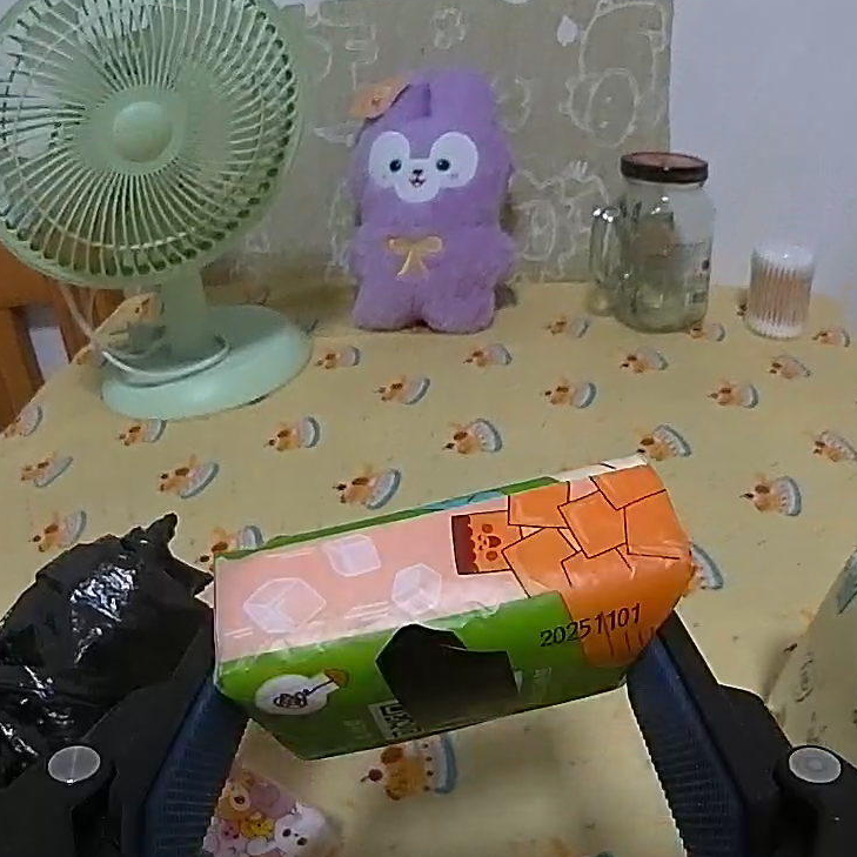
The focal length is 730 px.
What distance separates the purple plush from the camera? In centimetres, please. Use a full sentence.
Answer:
The distance from the camera to the purple plush comes out to 56.0 cm.
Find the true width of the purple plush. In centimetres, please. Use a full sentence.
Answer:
The true width of the purple plush is 12.0 cm.
